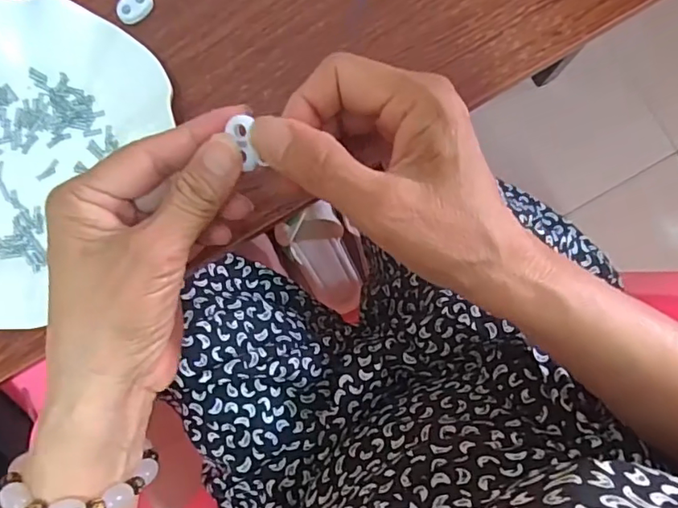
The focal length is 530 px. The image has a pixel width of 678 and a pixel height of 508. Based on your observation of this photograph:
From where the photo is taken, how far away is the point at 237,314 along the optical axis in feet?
1.37

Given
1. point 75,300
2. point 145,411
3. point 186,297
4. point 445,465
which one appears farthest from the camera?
point 186,297

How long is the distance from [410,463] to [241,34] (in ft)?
0.91

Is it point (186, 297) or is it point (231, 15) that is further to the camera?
point (186, 297)

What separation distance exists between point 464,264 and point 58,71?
10.62 inches

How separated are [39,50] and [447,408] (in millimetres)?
346

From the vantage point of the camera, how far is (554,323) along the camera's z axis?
0.24 m

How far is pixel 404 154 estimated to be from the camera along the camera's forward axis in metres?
0.22

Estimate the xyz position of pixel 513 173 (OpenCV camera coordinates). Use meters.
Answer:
(0.282, -0.129, 0.875)

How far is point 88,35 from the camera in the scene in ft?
1.03

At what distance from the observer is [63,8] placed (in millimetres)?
309

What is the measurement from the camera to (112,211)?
22.3cm

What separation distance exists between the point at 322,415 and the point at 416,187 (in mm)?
252

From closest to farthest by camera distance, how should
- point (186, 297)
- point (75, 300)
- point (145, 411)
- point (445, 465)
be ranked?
point (75, 300)
point (145, 411)
point (445, 465)
point (186, 297)

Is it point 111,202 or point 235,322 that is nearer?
point 111,202

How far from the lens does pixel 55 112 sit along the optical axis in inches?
12.75

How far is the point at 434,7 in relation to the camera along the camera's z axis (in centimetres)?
32.0

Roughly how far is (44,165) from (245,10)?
0.15m

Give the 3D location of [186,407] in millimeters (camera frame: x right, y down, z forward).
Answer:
(-117, 118, 405)

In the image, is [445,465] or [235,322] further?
[235,322]

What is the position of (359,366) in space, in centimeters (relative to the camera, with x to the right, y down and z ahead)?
(1.5, 8.6, 40.4)

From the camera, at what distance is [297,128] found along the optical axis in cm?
21.3

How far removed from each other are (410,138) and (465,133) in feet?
0.08
